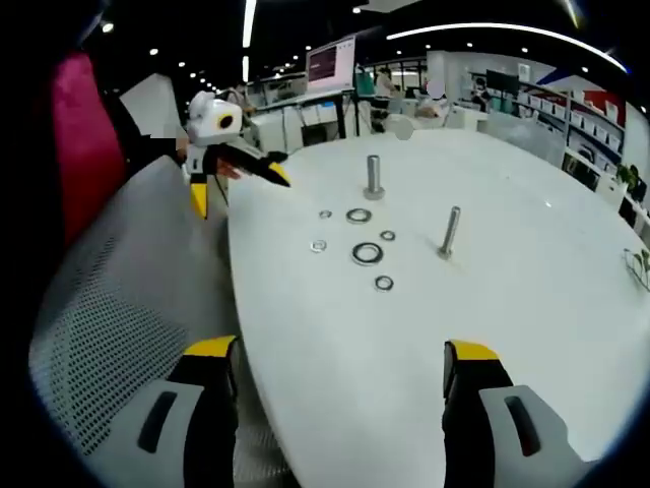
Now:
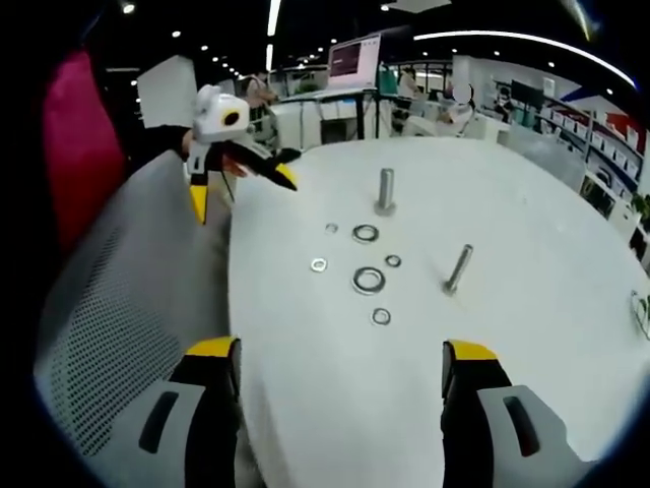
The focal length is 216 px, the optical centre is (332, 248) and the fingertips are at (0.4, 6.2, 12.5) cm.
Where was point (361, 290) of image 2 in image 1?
[361, 262]
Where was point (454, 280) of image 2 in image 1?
[447, 244]
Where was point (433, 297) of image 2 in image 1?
[429, 264]
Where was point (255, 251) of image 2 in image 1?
[255, 243]
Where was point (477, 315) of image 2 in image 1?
[475, 274]
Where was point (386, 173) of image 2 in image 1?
[372, 159]
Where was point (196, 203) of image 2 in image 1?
[197, 200]
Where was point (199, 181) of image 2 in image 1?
[199, 180]
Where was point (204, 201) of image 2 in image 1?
[205, 197]
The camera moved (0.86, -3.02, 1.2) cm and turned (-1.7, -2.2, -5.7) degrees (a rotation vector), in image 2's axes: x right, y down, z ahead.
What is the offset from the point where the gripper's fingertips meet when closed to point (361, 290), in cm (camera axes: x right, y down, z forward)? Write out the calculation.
Match in image 1: (361, 262)
Lens distortion: small
With the camera's turn undone = (361, 262) rotated by (1.7, 2.2, 5.7) degrees = (368, 259)
Disparity in y = 259 - 290 = -31 px
Pixels from centre = 259 - 248 = 11 px
Depth = (focal length * move down - pixels from centre * move ahead) / disparity = (216 * (-3.02) - 11 * 1.2) / (-31) = (-652.32 - 13.2) / (-31) = -665.52 / (-31) = 21.5 cm
Right of the camera = (x - centre x) * depth / focal length = (361 - 332) * 21.5 / 216 = 2.9 cm
Down from the camera = (y - centre y) * depth / focal length = (290 - 248) * 21.5 / 216 = 4.2 cm
Offset = (right, down, depth) - fingertips = (2.9, 4.2, 21.5) - (0.4, 6.2, 12.5) = (2.5, -2.0, 9.0) cm
Between the fingers? no
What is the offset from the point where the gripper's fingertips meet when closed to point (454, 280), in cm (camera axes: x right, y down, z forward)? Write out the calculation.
Match in image 1: (447, 244)
Lens distortion: too large to triangulate
Depth: about 19.1 cm
Right of the camera: about 12.3 cm
Down from the camera: about 3.2 cm
Offset = (right, down, depth) - fingertips = (12.3, 3.2, 19.1) - (0.4, 6.2, 12.5) = (11.9, -3.0, 6.6) cm
Between the fingers? no
